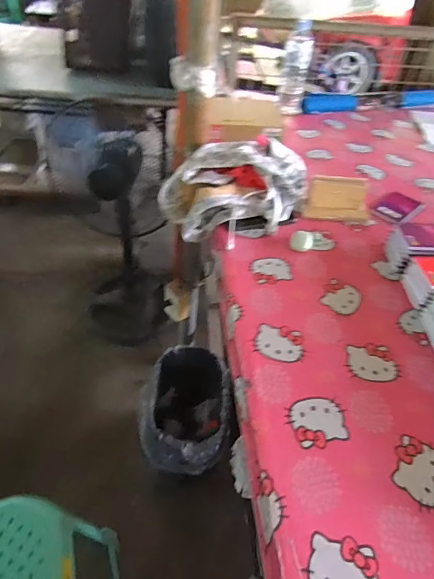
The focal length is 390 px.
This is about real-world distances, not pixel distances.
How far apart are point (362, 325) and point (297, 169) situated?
0.420 m

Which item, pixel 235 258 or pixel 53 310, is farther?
pixel 53 310

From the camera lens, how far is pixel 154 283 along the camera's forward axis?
5.430 feet

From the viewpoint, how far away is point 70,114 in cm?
205.6

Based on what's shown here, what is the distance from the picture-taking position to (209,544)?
1184mm

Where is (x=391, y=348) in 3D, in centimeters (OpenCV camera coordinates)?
(29.8, 10.1, 66.0)

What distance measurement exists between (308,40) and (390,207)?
64.2cm

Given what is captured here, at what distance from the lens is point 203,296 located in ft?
4.761

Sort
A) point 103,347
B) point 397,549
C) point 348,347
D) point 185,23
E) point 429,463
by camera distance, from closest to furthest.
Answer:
point 397,549 < point 429,463 < point 348,347 < point 185,23 < point 103,347

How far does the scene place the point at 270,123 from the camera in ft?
3.750

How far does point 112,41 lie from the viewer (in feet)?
6.018

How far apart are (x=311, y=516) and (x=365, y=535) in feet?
0.215

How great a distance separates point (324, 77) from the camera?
1.608 metres

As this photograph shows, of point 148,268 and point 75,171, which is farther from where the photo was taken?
point 75,171

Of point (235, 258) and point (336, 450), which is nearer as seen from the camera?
point (336, 450)

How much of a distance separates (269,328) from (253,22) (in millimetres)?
1136

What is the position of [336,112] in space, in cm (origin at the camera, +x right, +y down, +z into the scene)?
(42.4, -62.7, 137.2)

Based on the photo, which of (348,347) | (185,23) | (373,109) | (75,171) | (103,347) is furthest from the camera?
(75,171)

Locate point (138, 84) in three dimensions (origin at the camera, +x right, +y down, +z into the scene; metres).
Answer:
(-0.406, -1.061, 2.008)

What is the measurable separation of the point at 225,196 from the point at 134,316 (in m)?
0.931

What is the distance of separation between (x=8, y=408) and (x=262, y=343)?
49.94 inches

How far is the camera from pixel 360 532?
0.467 meters

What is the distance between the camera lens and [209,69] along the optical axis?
0.812 meters
